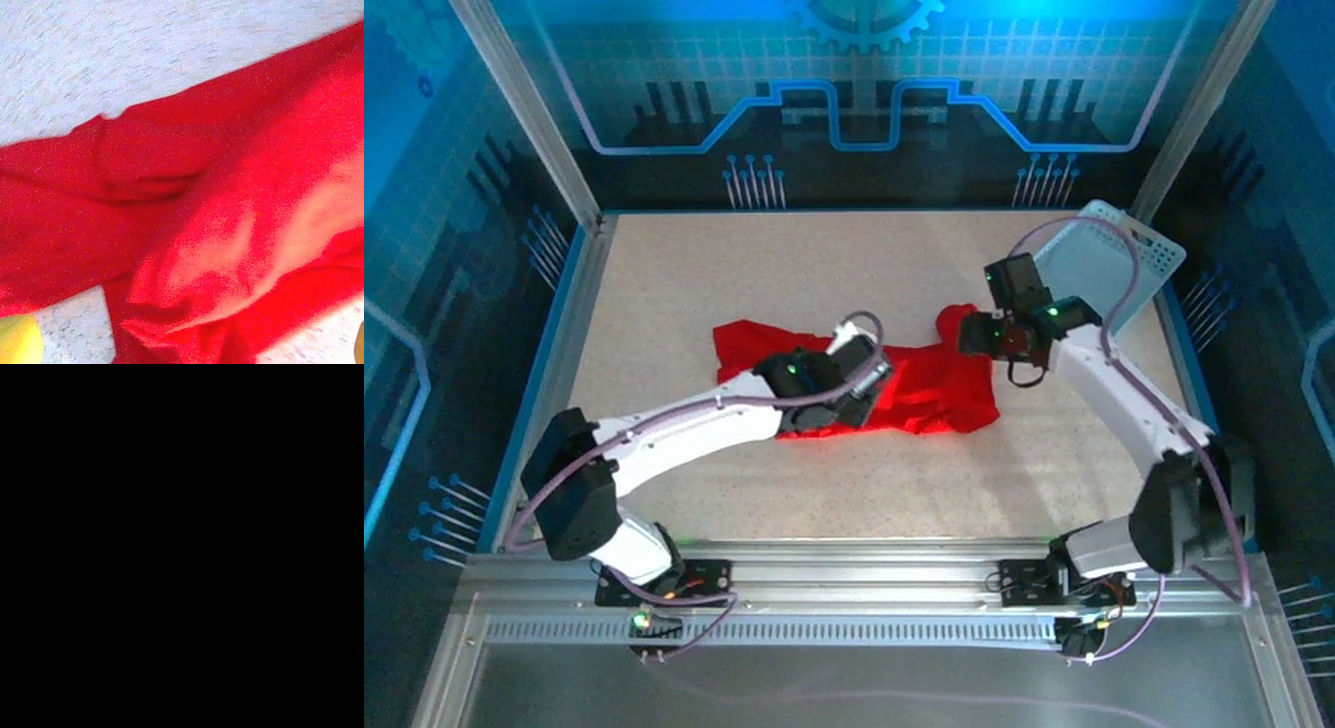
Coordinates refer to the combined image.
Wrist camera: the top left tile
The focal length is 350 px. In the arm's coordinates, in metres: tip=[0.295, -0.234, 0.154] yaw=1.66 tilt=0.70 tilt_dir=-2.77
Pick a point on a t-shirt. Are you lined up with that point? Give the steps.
T-shirt: pixel (263, 219)
Spot straight below the gripper: (237, 309)
Error right in the picture: about 0.015 m
Error up in the picture: about 0.045 m
Picture right, in the arm's axes = (cos(yaw), sin(yaw)) = (cos(1.66), sin(1.66)) = (-0.089, 0.996)
Picture up, in the arm's axes = (-sin(yaw), cos(yaw)) = (-0.996, -0.089)
Move = error right * picture right + error up * picture up = 0.015 * (-0.089, 0.996) + 0.045 * (-0.996, -0.089) = (-0.046, 0.011) m
Target = tip + move = (0.295, -0.234) + (-0.046, 0.011) = (0.249, -0.223) m
Length of the move = sqrt((-0.046)^2 + 0.011^2) = 0.047 m
Lined up (within 0.02 m)? 0.047 >= 0.02, so no
